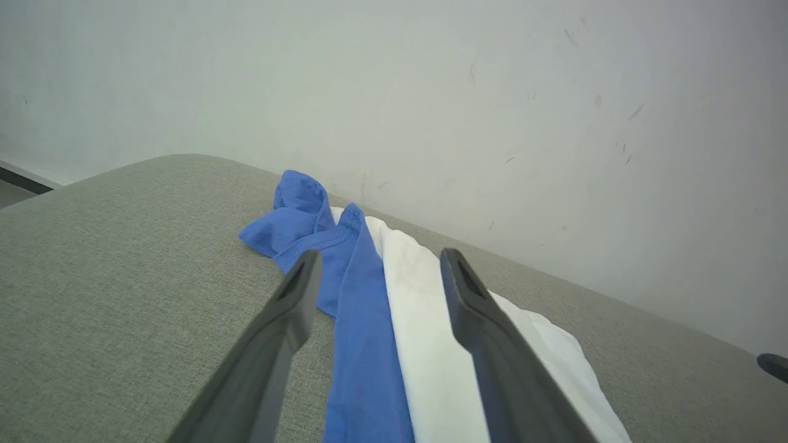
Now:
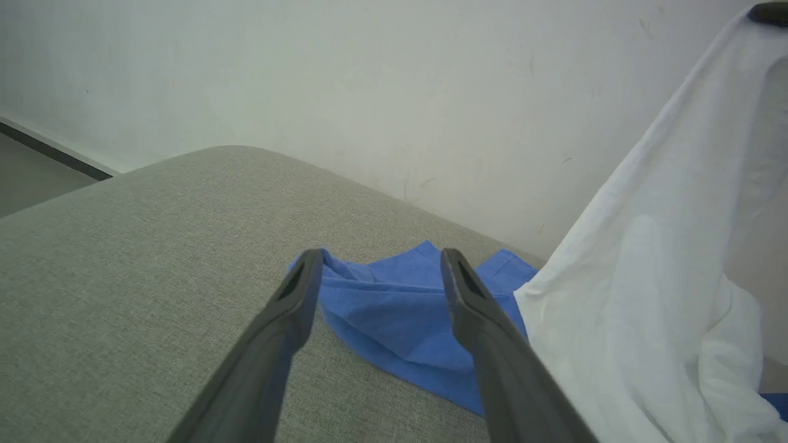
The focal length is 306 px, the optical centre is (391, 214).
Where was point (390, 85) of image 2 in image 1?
[342, 92]
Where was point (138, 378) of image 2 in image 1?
[81, 381]
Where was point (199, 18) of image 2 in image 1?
[145, 25]
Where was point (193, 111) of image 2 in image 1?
[141, 120]
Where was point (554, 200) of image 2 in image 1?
[501, 198]
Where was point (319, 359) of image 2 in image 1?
hidden
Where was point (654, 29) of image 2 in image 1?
[578, 39]
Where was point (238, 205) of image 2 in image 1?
[186, 212]
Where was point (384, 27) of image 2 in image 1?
[334, 37]
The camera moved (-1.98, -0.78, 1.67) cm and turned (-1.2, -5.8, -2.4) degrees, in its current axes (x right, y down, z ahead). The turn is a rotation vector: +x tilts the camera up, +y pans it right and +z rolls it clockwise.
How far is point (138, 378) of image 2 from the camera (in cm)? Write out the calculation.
Match in image 1: (81, 381)
Lens distortion: too large to triangulate
Estimated depth ≈ 16.6 cm
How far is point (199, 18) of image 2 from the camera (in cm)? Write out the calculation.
Match in image 1: (145, 25)
Lens distortion: too large to triangulate
Estimated depth ≈ 55.5 cm
